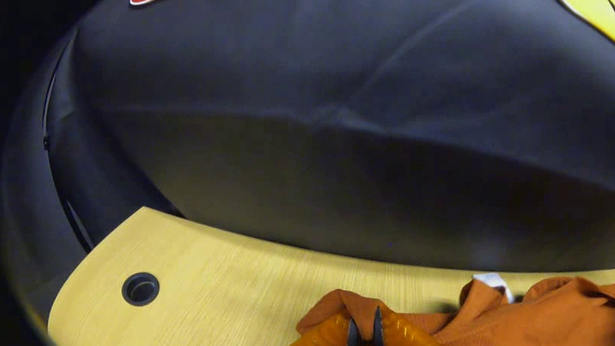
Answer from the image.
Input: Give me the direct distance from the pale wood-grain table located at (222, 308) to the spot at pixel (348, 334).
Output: 172mm.
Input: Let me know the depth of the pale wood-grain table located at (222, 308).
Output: 204mm.
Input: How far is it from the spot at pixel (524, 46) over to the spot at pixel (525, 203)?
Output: 132mm.
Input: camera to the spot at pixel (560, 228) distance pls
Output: 124mm.
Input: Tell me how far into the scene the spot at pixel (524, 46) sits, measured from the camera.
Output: 80mm.
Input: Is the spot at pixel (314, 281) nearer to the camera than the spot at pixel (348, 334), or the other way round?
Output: The spot at pixel (348, 334).
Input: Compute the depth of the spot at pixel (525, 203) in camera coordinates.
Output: 127mm.
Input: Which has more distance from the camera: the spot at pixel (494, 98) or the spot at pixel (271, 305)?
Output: The spot at pixel (271, 305).
